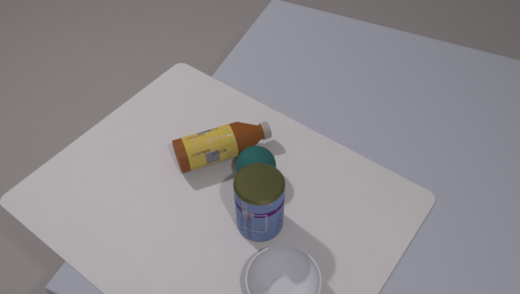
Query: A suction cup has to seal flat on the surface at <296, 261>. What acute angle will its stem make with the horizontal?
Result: 42 deg
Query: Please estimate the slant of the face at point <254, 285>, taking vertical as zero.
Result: 42 deg
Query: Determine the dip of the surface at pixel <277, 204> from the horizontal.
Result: 90 deg
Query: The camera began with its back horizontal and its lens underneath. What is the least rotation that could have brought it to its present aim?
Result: 40 deg
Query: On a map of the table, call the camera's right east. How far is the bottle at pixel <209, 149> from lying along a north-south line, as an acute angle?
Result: 69 deg
